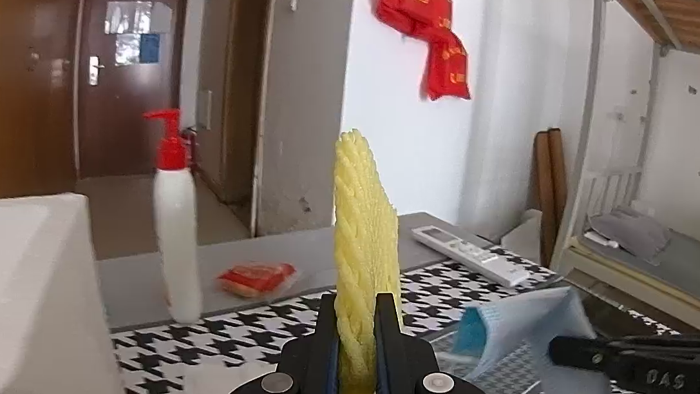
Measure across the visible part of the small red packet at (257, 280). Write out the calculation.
Physical size: about 8.0 cm
Edges: (217, 280), (290, 280)
Size in the image = 290 - 217 = 73 px
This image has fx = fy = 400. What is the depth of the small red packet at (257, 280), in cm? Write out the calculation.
Depth = focal length * physical size / size in the image = 400 * 8.0 / 73 = 43.8 cm
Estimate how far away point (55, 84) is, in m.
1.950
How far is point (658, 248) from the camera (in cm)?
130.1
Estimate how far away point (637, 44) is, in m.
1.716
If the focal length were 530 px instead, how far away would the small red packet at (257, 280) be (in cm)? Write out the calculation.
Depth = focal length * physical size / size in the image = 530 * 8.0 / 73 = 58.1 cm
